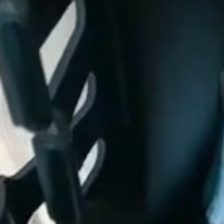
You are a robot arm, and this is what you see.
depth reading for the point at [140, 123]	108 mm.
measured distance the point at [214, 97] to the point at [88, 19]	33 mm.
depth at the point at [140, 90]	103 mm.
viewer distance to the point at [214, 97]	101 mm.
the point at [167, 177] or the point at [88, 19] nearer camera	The point at [88, 19].
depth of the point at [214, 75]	98 mm.
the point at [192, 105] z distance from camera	103 mm.
